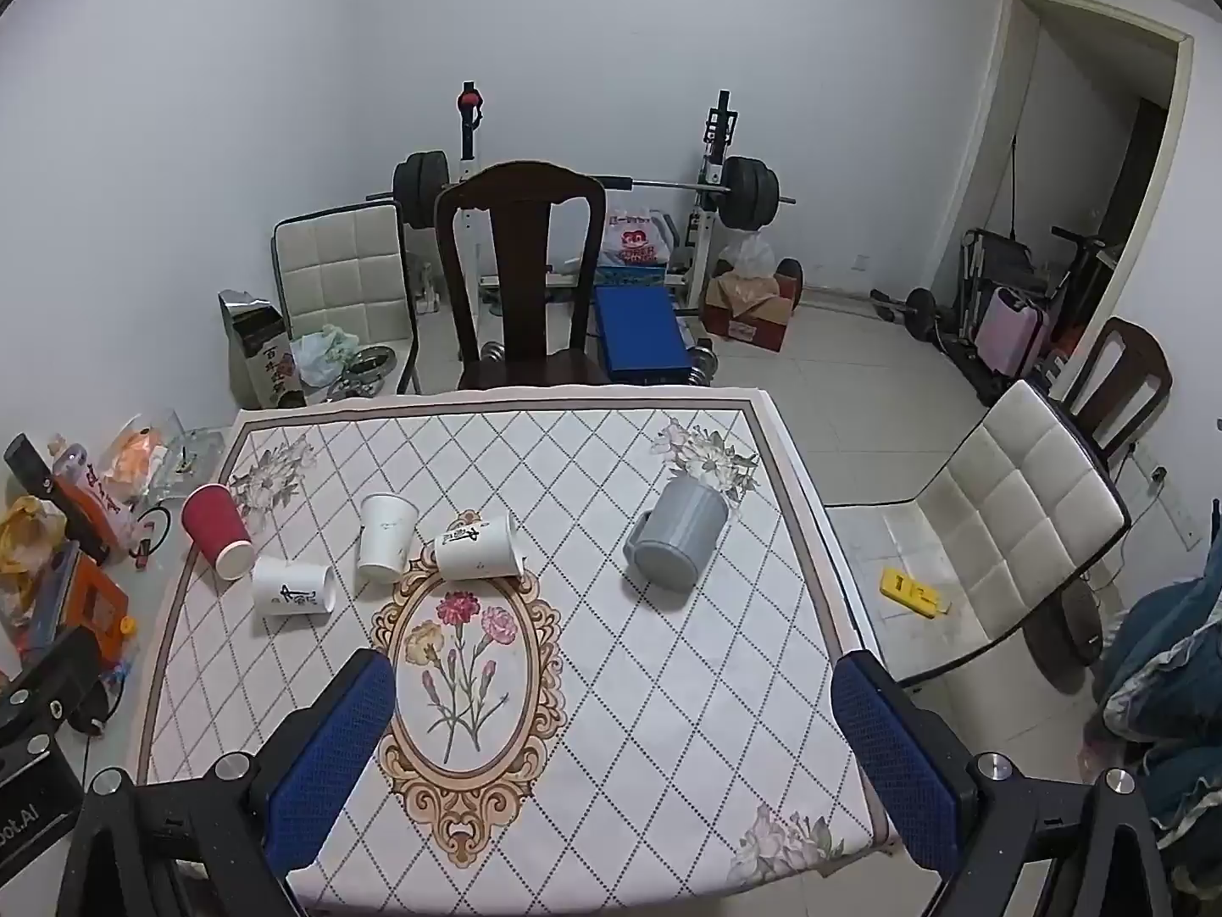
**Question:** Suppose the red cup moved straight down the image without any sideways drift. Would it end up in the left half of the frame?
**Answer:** yes

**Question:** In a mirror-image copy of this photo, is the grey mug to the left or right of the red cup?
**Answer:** left

